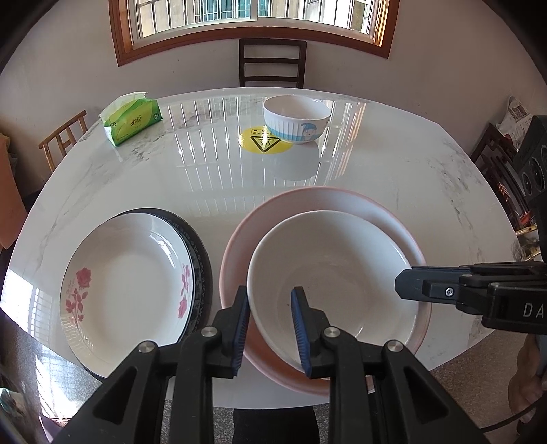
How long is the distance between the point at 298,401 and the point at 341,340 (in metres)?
0.132

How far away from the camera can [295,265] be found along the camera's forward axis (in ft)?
0.494

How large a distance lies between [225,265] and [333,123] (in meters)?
0.419

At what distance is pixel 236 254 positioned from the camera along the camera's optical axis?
0.454ft

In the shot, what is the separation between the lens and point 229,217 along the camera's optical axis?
0.251 meters

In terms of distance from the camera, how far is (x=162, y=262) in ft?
0.643

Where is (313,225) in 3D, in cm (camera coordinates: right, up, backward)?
(3.1, 0.8, -14.7)

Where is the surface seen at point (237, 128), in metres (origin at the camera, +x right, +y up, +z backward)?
(-0.063, 0.212, -0.370)

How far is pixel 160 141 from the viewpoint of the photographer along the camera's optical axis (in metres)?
0.350

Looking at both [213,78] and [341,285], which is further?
[213,78]

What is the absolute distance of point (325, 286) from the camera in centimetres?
15.6

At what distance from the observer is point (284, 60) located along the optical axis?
81.6cm

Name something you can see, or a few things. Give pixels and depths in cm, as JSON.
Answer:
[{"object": "green tissue pack", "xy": [132, 118], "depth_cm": 34.0}, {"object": "yellow warning sticker", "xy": [260, 145], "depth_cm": 33.6}, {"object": "white rose plate", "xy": [127, 283], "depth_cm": 18.5}, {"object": "pink plate", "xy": [342, 202], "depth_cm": 16.8}, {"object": "white ribbed bowl", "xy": [335, 273], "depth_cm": 15.8}, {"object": "marble table", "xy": [393, 164], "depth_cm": 33.4}]

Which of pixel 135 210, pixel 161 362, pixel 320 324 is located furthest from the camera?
pixel 135 210

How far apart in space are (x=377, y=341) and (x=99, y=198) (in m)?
0.423

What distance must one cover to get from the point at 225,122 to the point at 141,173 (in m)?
0.202

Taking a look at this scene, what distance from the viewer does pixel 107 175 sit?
0.301 m

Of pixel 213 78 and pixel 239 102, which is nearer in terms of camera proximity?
pixel 239 102
